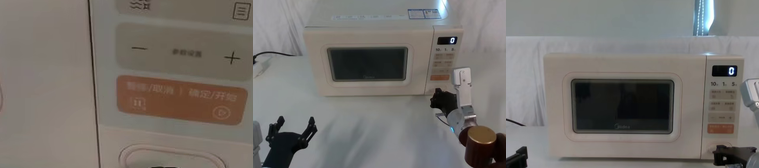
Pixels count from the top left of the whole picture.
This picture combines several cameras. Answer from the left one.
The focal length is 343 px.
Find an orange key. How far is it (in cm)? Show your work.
Location: (181, 100)
Edges: (117, 93), (244, 107)
Span in the image = √((244 − 117)² + (107 − 93)²) = 128 px
Actual span ≈ 5.9 cm
Depth = focal length × actual span ÷ span in the image = 343 × 5.9 ÷ 128 = 15.8 cm
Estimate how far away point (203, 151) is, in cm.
17.6
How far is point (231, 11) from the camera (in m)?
0.13
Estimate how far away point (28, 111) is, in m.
0.18
